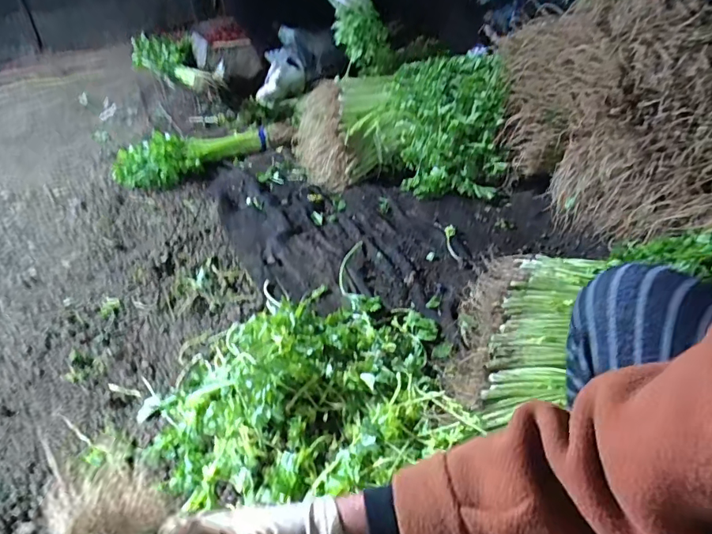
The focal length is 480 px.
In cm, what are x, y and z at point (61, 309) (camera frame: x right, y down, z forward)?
(-64.1, 9.2, 105.4)

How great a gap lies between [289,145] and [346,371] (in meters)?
0.899

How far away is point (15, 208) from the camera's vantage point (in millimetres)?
1385

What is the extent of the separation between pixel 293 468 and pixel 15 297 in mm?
801

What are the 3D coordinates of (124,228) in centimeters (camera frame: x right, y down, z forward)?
(-60.3, -10.0, 126.3)

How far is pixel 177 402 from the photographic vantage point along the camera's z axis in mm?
854

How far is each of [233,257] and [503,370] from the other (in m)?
0.671

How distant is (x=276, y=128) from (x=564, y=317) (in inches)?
41.83

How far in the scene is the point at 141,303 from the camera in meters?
1.049

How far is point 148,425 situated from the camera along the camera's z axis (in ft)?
2.737

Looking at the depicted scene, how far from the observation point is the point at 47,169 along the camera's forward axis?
153.6 cm

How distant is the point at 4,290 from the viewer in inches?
43.68

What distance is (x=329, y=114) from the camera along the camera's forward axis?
1361mm

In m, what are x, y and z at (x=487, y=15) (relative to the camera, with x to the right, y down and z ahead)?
(0.558, -1.064, 2.051)

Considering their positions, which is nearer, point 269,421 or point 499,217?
point 269,421

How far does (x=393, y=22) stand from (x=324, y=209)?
1.138 meters

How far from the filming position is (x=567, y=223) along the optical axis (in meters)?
1.136

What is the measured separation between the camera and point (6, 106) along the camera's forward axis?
6.259 ft

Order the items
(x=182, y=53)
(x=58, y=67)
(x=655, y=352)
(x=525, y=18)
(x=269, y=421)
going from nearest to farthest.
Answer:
(x=655, y=352) < (x=269, y=421) < (x=525, y=18) < (x=182, y=53) < (x=58, y=67)

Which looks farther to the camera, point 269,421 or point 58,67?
point 58,67

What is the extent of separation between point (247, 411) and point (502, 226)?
74.1 cm

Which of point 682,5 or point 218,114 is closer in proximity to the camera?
point 682,5

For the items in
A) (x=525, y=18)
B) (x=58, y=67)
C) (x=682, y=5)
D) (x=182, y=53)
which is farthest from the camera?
(x=58, y=67)
